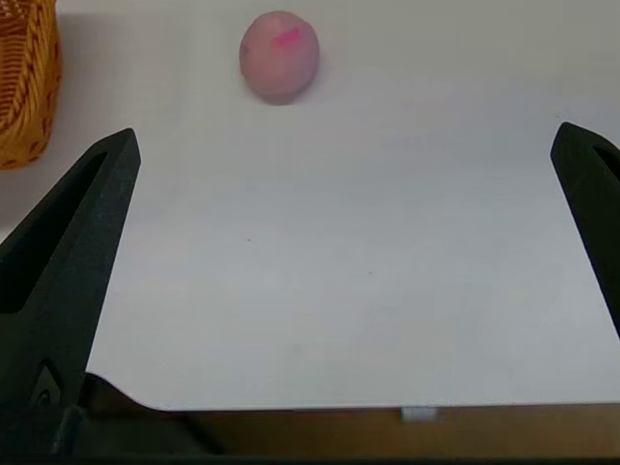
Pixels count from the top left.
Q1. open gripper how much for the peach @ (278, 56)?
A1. Approximately 7.4 cm.

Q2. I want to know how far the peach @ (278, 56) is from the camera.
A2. Approximately 43.8 cm.

